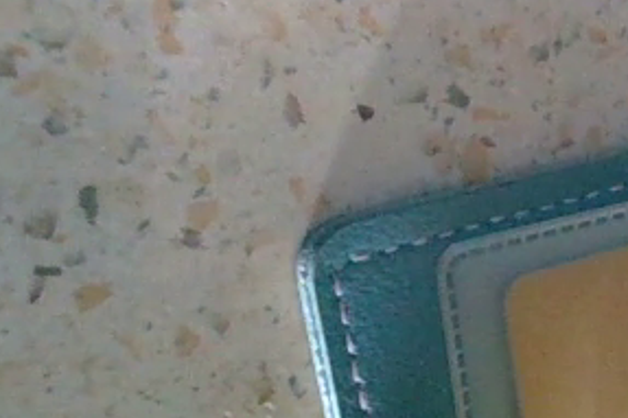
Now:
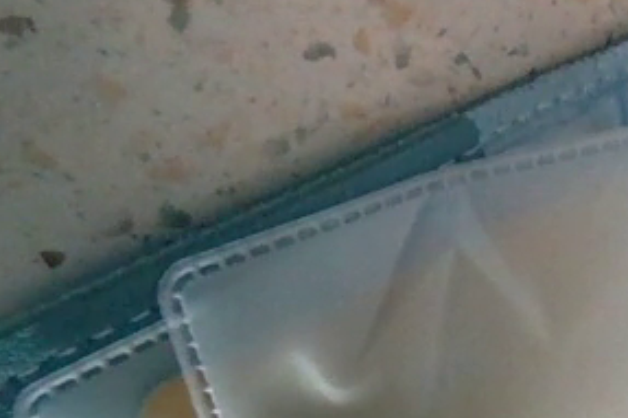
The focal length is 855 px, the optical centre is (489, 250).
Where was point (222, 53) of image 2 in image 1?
out of view
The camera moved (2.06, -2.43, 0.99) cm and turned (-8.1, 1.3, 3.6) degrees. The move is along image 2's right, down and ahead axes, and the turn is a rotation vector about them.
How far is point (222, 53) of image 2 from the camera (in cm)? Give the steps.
In image 1: out of view, so can't triangulate
Estimated depth ≈ 7.2 cm
